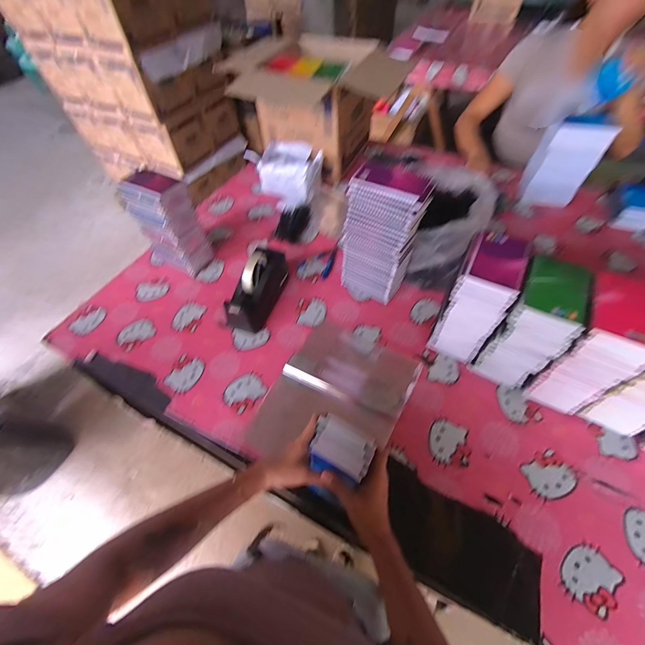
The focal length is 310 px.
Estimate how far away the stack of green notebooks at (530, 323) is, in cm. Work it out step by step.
Edge pixels: (575, 264), (507, 386)
Real span ~ 25.9 cm
Span in pixels = sqrt((575 - 507)**2 + (386 - 264)**2) = 140 px
Depth = focal length * real span / span in pixels = 310 * 25.9 / 140 = 57.4 cm
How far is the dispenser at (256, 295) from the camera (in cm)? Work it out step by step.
Edge pixels: (278, 251), (236, 328)
Real span ~ 20.6 cm
Span in pixels = sqrt((278 - 236)**2 + (328 - 251)**2) = 88 px
Depth = focal length * real span / span in pixels = 310 * 20.6 / 88 = 72.6 cm
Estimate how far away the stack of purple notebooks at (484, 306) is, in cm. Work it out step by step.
Edge pixels: (510, 237), (453, 359)
Real span ~ 26.4 cm
Span in pixels = sqrt((510 - 453)**2 + (359 - 237)**2) = 135 px
Depth = focal length * real span / span in pixels = 310 * 26.4 / 135 = 60.6 cm
